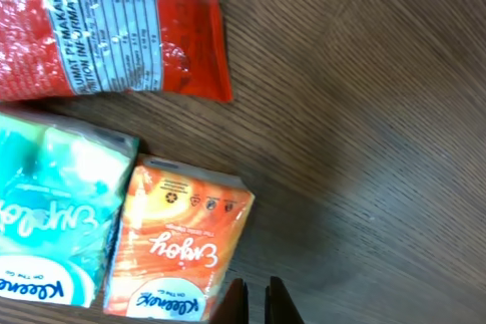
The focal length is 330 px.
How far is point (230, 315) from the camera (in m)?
0.07
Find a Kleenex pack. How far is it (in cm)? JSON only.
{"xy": [49, 166], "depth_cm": 11.7}
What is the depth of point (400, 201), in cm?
21.2
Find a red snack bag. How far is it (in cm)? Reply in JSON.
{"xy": [29, 48], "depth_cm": 9.7}
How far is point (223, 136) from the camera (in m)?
0.16
